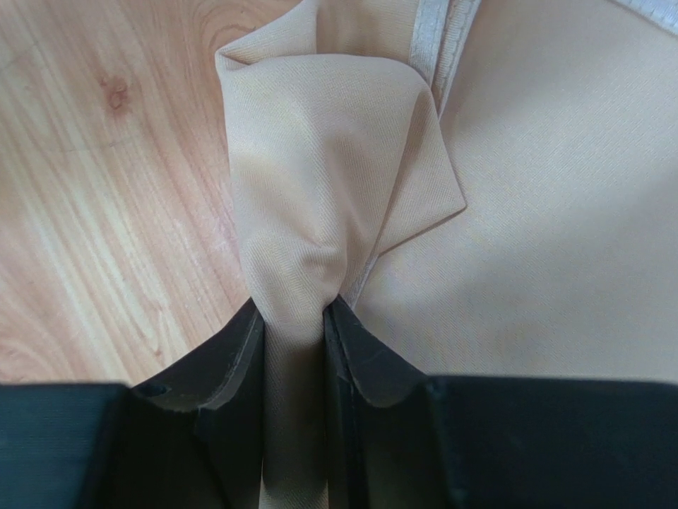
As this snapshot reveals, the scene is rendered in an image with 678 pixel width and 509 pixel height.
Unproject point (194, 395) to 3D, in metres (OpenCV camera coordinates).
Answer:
(-0.023, 0.022, 0.070)

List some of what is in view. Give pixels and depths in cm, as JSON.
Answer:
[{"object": "napkin", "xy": [332, 211], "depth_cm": 11.9}]

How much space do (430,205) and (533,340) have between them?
0.172ft

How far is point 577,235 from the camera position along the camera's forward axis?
0.468ft

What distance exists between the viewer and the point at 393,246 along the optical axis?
0.492 feet

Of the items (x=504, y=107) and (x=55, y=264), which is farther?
(x=55, y=264)

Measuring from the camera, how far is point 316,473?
0.400 feet

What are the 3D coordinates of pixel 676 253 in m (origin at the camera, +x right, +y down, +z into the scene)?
(0.096, 0.000, 0.139)

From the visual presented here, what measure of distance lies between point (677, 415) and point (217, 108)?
0.157 m

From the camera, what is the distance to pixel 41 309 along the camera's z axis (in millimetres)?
179

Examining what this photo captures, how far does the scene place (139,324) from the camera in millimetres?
171

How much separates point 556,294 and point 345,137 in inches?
3.19

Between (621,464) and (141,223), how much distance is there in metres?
0.168

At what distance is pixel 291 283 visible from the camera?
0.386 ft

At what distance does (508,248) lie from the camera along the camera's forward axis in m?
0.146

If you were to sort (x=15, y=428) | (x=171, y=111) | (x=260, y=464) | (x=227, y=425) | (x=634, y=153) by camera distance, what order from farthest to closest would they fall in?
1. (x=171, y=111)
2. (x=634, y=153)
3. (x=260, y=464)
4. (x=227, y=425)
5. (x=15, y=428)

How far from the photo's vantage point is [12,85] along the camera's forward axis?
0.177 meters

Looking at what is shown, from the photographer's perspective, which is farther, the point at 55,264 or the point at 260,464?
the point at 55,264
